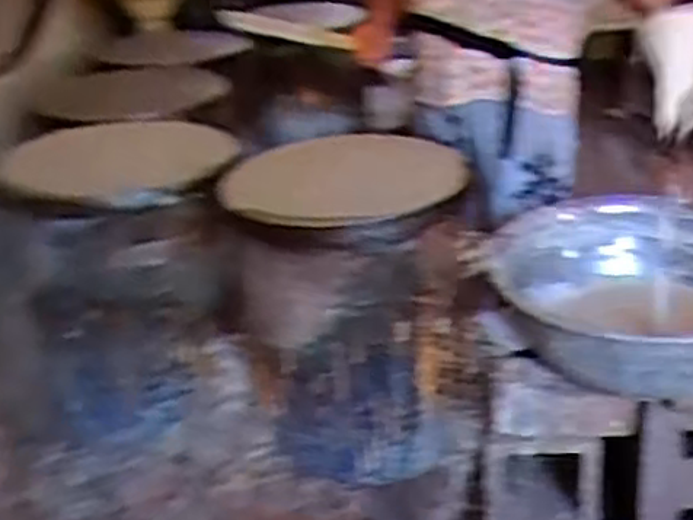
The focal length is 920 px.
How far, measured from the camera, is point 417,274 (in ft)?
4.343

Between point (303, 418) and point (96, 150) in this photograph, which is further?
point (96, 150)

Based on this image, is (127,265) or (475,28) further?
(475,28)

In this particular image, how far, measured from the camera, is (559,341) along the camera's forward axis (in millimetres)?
1319

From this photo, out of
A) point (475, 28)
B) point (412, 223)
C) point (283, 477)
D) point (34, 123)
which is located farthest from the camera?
point (34, 123)

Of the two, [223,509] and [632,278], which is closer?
[223,509]

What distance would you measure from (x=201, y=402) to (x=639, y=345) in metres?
0.729

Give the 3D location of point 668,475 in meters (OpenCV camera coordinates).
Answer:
(0.592, 0.399, 1.633)

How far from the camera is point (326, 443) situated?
143.5 centimetres

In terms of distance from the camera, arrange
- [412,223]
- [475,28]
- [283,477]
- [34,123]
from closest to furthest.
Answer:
[412,223], [283,477], [475,28], [34,123]

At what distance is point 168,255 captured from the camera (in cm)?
142.7

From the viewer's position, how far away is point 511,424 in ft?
4.717

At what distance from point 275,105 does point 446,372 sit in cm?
103.2

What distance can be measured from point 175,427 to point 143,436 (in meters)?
0.054

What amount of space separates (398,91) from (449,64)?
0.593 metres

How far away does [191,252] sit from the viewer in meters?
1.431

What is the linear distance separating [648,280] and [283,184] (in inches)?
28.17

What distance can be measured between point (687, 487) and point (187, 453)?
35.75 inches

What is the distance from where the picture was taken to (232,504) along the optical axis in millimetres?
1466

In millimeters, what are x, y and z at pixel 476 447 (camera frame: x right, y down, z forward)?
(216, 311, 1512)

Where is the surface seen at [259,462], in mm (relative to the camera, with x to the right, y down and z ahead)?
(-131, 316, 1482)

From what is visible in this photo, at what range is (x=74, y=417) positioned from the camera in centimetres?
157.2

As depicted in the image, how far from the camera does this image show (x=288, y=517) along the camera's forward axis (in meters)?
1.457
